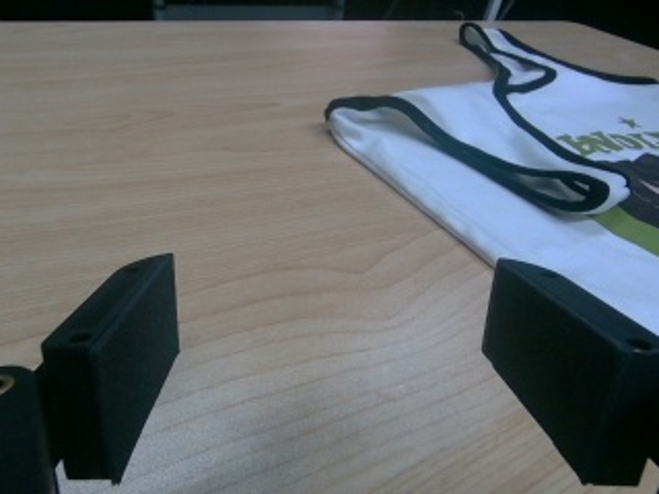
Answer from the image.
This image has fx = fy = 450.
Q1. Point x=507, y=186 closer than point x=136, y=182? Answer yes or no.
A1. No

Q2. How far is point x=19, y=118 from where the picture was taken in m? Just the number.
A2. 0.234

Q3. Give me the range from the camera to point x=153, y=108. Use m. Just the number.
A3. 0.268

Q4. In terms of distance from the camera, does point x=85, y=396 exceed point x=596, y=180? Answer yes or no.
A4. No

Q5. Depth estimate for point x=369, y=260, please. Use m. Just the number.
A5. 0.192

